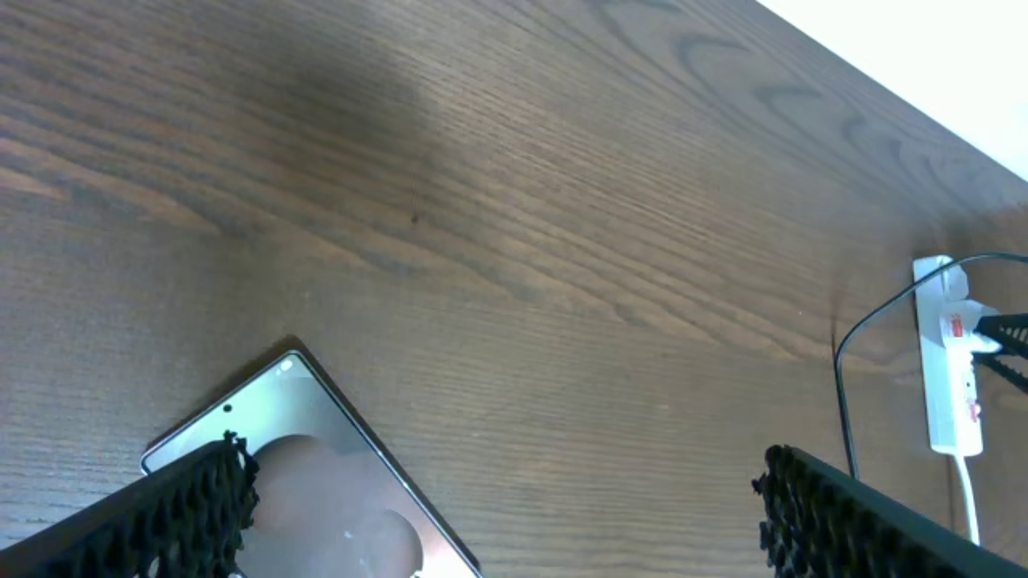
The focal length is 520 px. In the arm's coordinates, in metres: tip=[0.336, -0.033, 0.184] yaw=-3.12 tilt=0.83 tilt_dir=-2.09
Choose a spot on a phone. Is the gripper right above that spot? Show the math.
Phone: pixel (347, 522)
Going straight down, the gripper lands at: (328, 433)
Offset right in the image ≈ 0.012 m
Offset up in the image ≈ -0.041 m
Image right, in the arm's axes = (cos(yaw), sin(yaw)) = (cos(-3.12), sin(-3.12)) = (-1.000, -0.022)
Image up, in the arm's axes = (-sin(yaw), cos(yaw)) = (0.022, -1.000)
Move = offset right × image right + offset up × image up = 0.012 × (-1.000, -0.022) + (-0.041) × (0.022, -1.000) = (-0.013, 0.041) m
Target = tip + move = (0.336, -0.033) + (-0.013, 0.041) = (0.323, 0.008) m
Distance to move = √((-0.013)² + 0.041²) = 0.043 m
Lined up (within 0.02 m)? 0.043 ≥ 0.02, so no
